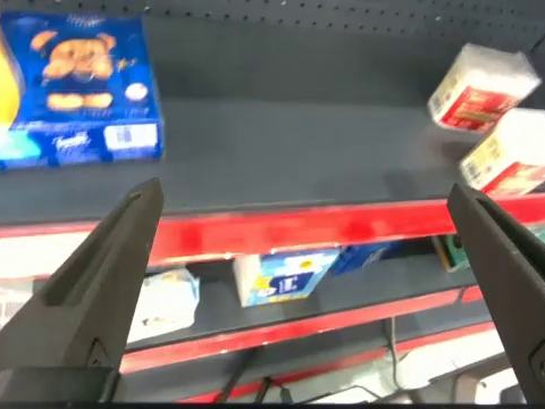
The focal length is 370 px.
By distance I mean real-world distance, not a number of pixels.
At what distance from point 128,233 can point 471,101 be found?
18.03 inches

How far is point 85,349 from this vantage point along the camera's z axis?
7.3 cm

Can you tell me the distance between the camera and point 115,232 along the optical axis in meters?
0.10

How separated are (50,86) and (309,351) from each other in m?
0.94

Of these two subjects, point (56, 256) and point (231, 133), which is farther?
point (231, 133)

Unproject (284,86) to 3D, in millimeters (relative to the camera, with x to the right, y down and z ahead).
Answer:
(14, -138, 438)

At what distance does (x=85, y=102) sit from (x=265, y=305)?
51.7 centimetres

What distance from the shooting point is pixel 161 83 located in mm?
398

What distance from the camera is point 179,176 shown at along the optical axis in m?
0.33

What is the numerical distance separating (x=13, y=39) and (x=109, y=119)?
11.8 centimetres

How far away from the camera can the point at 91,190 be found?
0.31 metres

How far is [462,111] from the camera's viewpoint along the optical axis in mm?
451

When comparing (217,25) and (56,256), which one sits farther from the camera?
(217,25)

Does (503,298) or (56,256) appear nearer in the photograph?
(503,298)

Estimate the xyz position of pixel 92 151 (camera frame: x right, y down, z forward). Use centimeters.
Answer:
(-14.6, -4.3, 30.3)

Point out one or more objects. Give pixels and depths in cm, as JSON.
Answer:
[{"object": "tubs", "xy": [509, 117], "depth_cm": 38.4}, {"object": "blue box", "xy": [35, 84], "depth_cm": 29.0}]

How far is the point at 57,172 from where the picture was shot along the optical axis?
310 mm

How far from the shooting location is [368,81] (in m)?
0.48
